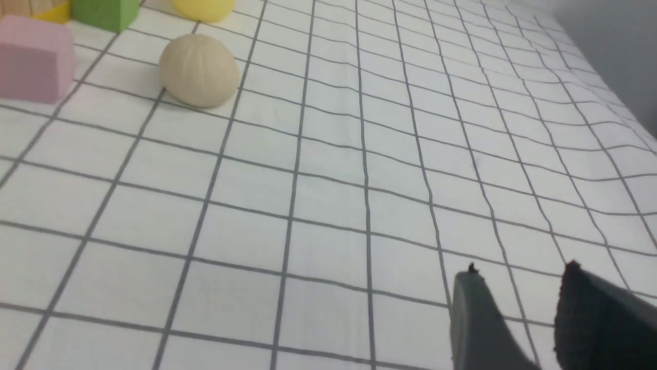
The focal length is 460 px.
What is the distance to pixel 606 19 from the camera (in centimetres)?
73.9

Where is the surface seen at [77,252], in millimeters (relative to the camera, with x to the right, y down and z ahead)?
(-121, 27, 217)

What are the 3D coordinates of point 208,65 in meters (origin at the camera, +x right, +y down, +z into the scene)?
(-0.083, -0.082, 0.299)

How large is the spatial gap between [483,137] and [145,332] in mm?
311

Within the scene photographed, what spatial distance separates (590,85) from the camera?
0.557 meters

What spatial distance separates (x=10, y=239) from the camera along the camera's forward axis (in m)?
0.212

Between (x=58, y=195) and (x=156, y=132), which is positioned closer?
(x=58, y=195)

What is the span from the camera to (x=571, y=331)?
10.4cm

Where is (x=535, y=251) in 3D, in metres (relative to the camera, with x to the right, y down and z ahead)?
(0.134, 0.039, 0.318)

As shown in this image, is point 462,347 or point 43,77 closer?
point 462,347

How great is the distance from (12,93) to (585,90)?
0.538m

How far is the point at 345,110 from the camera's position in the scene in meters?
0.370

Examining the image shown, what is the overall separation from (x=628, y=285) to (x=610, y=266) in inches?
0.65

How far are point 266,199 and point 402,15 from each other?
0.362m

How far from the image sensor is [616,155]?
1.442 ft

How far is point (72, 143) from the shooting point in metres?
0.263

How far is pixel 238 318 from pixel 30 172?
0.134 meters

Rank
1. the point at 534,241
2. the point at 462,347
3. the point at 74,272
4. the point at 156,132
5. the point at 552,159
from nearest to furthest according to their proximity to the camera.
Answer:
the point at 462,347, the point at 74,272, the point at 156,132, the point at 534,241, the point at 552,159

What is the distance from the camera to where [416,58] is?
0.477 metres

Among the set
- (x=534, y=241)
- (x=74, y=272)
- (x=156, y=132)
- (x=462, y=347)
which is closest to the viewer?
(x=462, y=347)

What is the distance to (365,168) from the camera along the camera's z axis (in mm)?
325

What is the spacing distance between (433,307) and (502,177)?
6.21 inches
